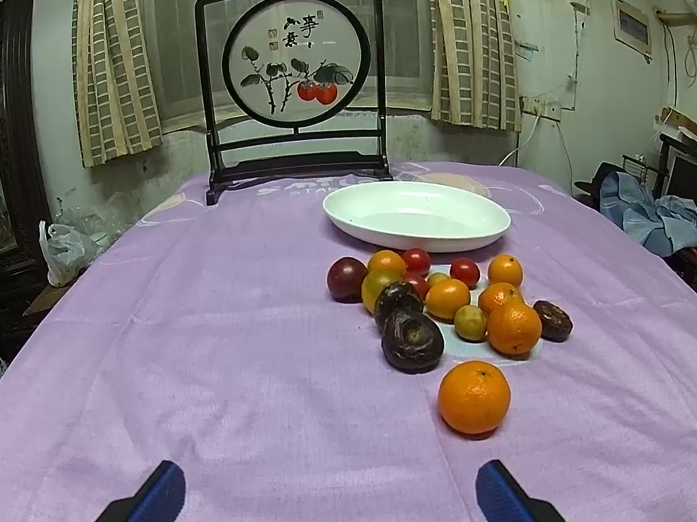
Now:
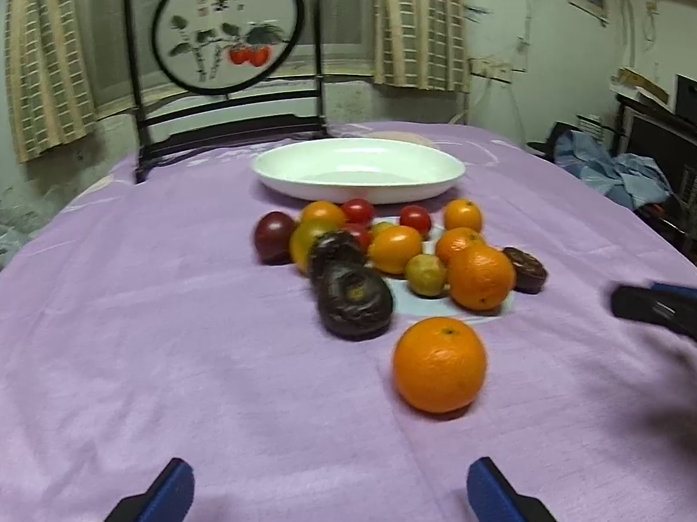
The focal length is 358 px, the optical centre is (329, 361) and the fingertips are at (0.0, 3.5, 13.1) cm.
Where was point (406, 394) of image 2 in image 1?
[447, 418]
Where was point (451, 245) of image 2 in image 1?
[493, 298]
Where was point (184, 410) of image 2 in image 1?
[274, 418]
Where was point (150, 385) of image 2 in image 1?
[243, 395]
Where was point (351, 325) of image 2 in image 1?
[409, 361]
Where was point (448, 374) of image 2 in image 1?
[479, 405]
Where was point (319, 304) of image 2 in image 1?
[383, 342]
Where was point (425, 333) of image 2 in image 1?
[464, 373]
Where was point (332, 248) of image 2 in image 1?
[396, 297]
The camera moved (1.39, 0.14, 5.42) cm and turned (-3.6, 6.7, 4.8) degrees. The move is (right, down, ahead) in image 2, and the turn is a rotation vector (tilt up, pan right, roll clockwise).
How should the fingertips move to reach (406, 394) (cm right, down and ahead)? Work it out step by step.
Same point in image 1: (447, 418)
Lens distortion: small
Without the rotation = (447, 418) rotated by (3.6, -6.7, -4.8) degrees = (405, 386)
Shift in y = 386 - 394 = -8 px, too small to triangulate
Estimated depth ≈ 15.8 cm
Right of the camera = (x - centre x) * depth / focal length = (406 - 329) * 15.8 / 358 = 3.4 cm
Down from the camera = (y - centre y) * depth / focal length = (394 - 361) * 15.8 / 358 = 1.5 cm
From the fingertips = (right, down, depth) - fingertips = (3.4, 1.5, 15.8) - (0.0, 3.5, 13.1) = (3.4, -2.0, 2.7) cm
Between the fingers? no
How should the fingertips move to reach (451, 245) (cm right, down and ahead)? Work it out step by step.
Same point in image 1: (493, 298)
Lens distortion: too large to triangulate
Estimated depth ≈ 23.1 cm
Right of the camera ≈ 8.6 cm
Down from the camera ≈ -8.1 cm
From the fingertips = (right, down, depth) - fingertips = (8.6, -8.1, 23.1) - (0.0, 3.5, 13.1) = (8.6, -11.6, 10.0) cm
Between the fingers? no
